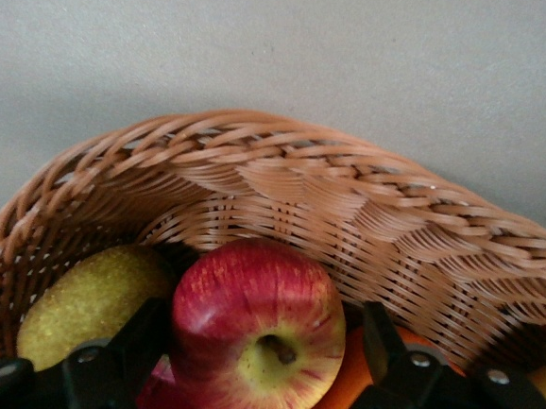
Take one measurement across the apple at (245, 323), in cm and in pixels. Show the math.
Real size ≈ 6.3 cm
Edge pixels: (173, 323), (344, 323)
Apparent size = 344 − 173 = 171 px
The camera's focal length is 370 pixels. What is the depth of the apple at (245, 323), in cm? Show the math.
Depth = focal length × real size ÷ apparent size = 370 × 6.3 ÷ 171 = 13.6 cm
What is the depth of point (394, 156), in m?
0.123
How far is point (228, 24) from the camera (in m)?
0.176
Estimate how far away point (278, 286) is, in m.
0.129
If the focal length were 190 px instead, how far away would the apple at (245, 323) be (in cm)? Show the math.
Depth = focal length × real size ÷ apparent size = 190 × 6.3 ÷ 171 = 7.0 cm
